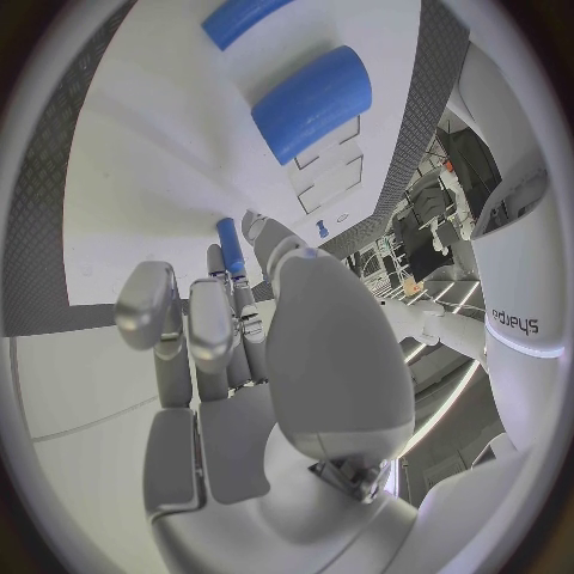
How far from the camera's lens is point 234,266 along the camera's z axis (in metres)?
0.127

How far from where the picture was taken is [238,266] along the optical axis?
0.127 meters

